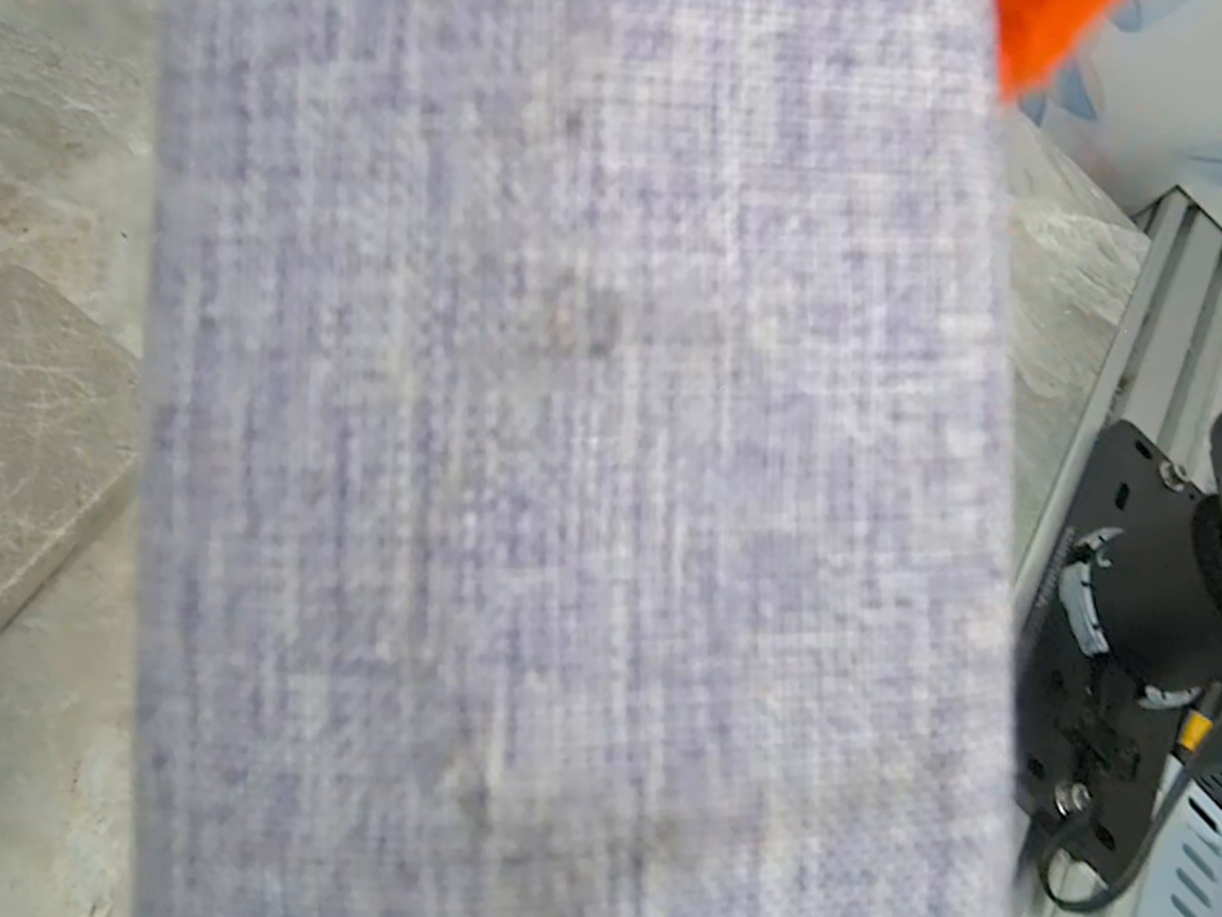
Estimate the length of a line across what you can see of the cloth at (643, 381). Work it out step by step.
Real size ≈ 5.7 cm
Edges: (149, 368), (1007, 392)
Size in the image = √((1007 - 149)² + (392 - 368)²) = 858 px
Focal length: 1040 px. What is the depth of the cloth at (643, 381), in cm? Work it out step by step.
Distance from the camera = focal length × real size / size in the image = 1040 × 5.7 / 858 = 6.9 cm
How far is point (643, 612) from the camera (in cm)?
6.4
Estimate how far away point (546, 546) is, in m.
0.063
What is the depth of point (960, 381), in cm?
6.9
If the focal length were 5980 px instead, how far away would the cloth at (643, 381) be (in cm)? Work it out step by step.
Distance from the camera = focal length × real size / size in the image = 5980 × 5.7 / 858 = 39.7 cm
